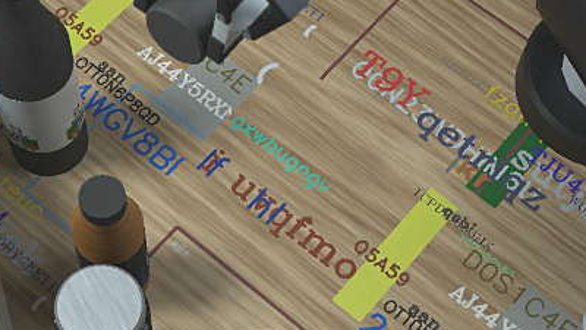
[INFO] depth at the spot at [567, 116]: 0.91 meters
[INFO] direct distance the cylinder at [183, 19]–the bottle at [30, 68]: 0.22 meters
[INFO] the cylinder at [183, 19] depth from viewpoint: 0.58 meters
